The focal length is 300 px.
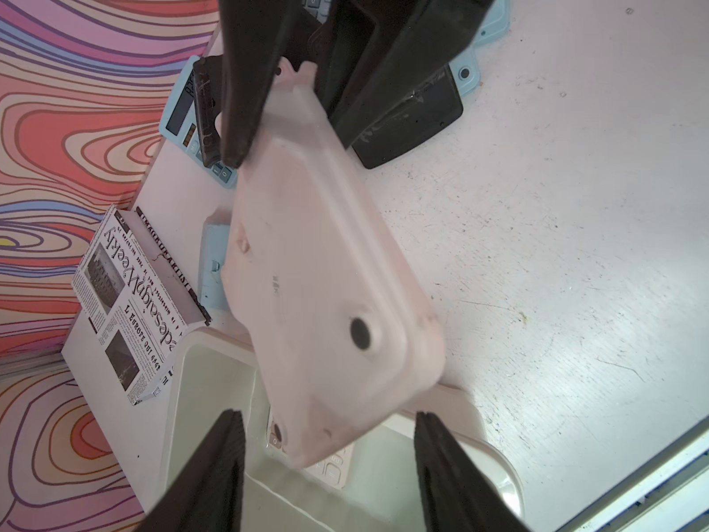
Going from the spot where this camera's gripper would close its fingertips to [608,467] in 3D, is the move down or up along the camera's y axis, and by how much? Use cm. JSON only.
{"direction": "down", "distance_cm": 12.2}

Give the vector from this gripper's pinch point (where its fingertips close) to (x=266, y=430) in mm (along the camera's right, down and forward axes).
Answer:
(-116, 157, 301)

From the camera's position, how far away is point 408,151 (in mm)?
340

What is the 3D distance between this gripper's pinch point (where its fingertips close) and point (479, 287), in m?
0.257

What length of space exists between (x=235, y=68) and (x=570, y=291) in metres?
0.321

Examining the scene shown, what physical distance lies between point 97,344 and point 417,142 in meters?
0.660

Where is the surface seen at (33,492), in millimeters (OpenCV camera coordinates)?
(-521, 343, 470)

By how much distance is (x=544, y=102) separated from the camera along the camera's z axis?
0.956 ft

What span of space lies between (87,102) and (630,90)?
2.130 feet

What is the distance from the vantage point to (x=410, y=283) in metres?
0.072

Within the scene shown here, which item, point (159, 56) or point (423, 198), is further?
point (159, 56)

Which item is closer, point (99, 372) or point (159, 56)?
point (159, 56)

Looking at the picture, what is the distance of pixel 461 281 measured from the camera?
32.0 cm

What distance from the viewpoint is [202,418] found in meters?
0.291

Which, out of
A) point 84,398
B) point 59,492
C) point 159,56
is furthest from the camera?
point 84,398

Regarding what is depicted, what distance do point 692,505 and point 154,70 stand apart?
77.5 cm

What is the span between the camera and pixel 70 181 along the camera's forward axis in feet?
1.501

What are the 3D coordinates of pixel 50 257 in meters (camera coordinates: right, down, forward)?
(-0.536, -0.014, 0.507)

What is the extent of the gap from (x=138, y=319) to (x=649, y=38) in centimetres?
67.0

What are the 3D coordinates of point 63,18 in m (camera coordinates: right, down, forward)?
(-0.358, -0.284, 0.349)

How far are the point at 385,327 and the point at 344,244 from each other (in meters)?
0.022

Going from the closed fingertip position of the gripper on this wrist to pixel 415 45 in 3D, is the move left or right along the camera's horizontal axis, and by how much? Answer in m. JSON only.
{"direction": "right", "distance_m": 0.019}

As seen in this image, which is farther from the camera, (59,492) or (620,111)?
(59,492)

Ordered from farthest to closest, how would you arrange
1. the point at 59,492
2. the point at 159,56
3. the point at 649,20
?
the point at 59,492 > the point at 159,56 > the point at 649,20

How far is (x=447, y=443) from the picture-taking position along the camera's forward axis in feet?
0.261

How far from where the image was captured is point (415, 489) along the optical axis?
34.0 centimetres

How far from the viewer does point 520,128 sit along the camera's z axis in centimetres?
29.9
